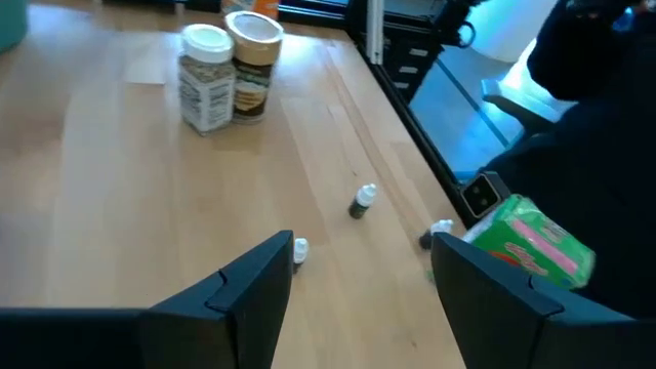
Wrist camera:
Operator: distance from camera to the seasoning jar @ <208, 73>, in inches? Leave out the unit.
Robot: 12.5
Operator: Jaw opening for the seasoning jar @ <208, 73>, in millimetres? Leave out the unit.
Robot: 54
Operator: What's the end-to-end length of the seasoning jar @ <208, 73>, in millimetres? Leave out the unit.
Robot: 110
